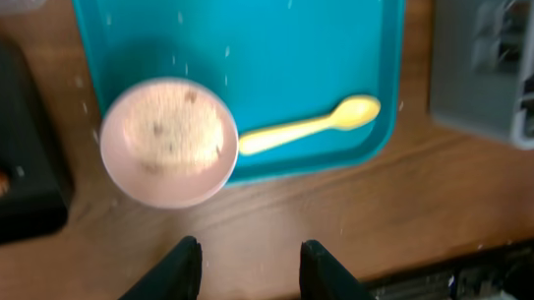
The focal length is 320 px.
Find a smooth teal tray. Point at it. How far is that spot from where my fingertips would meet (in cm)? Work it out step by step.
Where the fingertips would meet: pixel (248, 252), depth ≈ 9.5 cm
Smooth teal tray: pixel (277, 30), depth ≈ 31.2 cm
Forward = object depth - fingertip depth = 31.2 - 9.5 = 21.7 cm
Right of the fingertips ≈ 2.7 cm
Down from the fingertips ≈ -14.0 cm
Distance = √(forward² + right² + down²) = √(21.7² + 2.7² + (-14.0)²) = 26.0 cm
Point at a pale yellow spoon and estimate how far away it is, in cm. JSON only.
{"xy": [356, 112], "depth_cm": 34.6}
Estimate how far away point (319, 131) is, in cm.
36.0
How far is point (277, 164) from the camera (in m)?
0.362
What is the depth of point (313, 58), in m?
0.328
